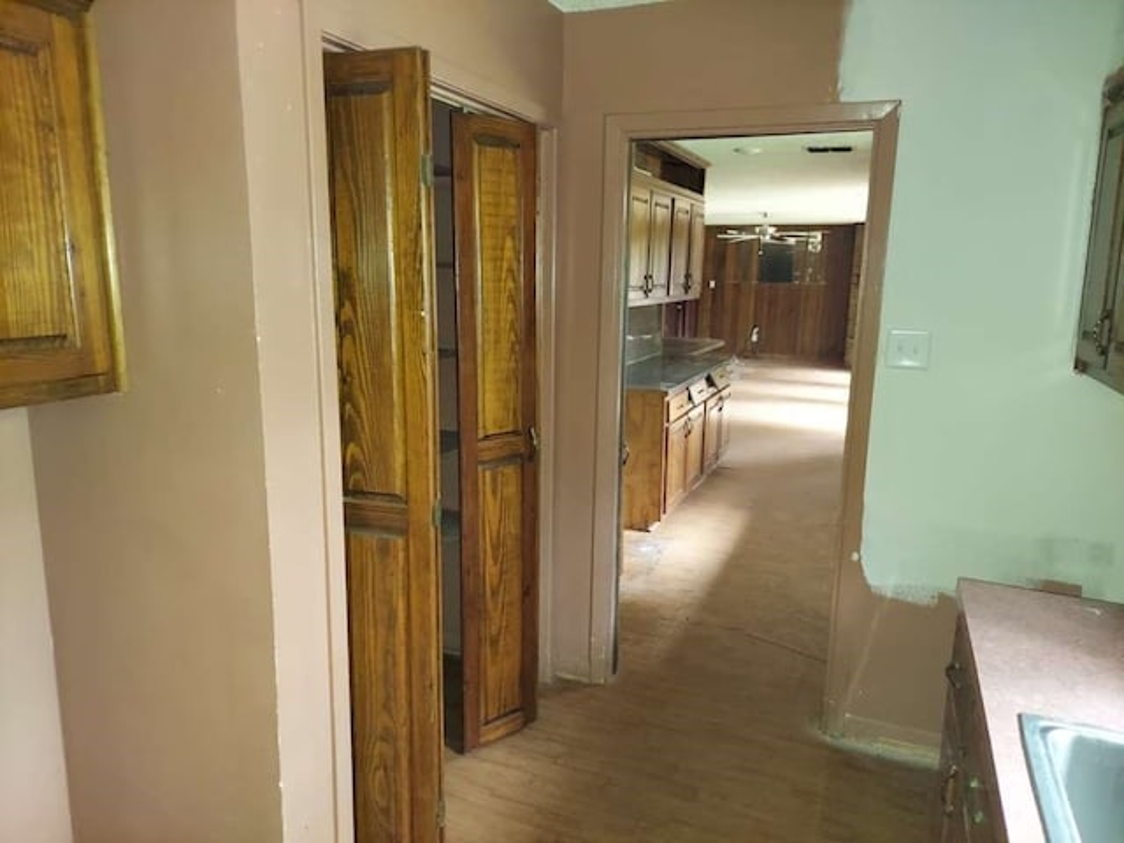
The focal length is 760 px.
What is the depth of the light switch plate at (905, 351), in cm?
233.2
